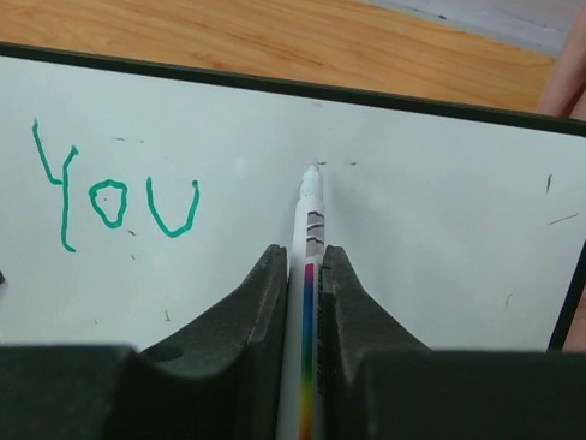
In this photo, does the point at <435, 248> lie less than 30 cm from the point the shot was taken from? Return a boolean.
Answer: true
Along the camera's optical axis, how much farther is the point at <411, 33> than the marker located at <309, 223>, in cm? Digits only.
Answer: 31.9
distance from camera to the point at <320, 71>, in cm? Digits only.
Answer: 46.2
